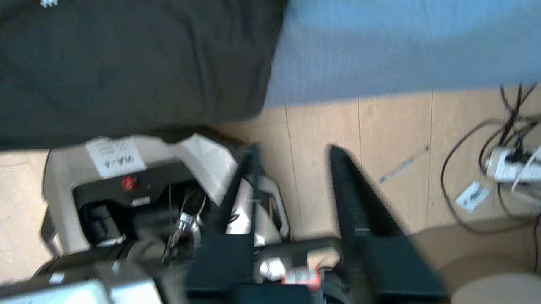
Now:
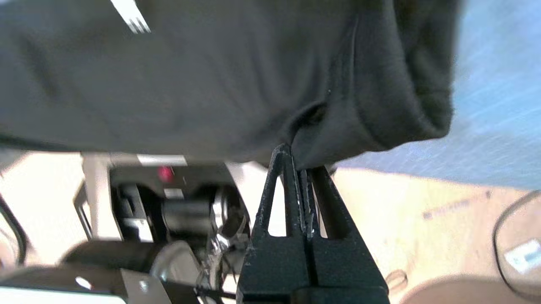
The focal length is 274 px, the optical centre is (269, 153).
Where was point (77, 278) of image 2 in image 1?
[51, 279]
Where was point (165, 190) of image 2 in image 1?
[133, 201]
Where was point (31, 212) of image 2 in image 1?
out of view
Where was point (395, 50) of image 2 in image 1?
out of view
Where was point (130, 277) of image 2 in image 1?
[103, 265]
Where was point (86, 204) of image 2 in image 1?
[55, 235]
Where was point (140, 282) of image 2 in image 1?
[113, 266]
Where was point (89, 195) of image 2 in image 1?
[56, 223]
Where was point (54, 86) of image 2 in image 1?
out of view
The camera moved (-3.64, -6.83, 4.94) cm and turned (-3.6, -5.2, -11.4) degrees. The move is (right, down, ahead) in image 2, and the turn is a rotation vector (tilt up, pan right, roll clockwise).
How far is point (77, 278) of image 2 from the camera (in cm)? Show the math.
Same point in image 1: (51, 279)
Lens distortion: small
With the camera's turn undone = (51, 279) rotated by (3.6, 5.2, 11.4) degrees = (76, 212)
Disparity in y = 212 − 278 = -66 px
Pixels from centre = 212 − 153 = 59 px
Depth = (focal length × move down − pixels from centre × move ahead) ÷ disparity = (274 × (-6.83) − 59 × 4.94) ÷ (-66) = (-1871.42 − 291.46) ÷ (-66) = -2162.88 ÷ (-66) = 32.8 cm
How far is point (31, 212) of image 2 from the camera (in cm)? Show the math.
Same point in image 1: out of view, so can't triangulate
Depth ≈ 100.9 cm
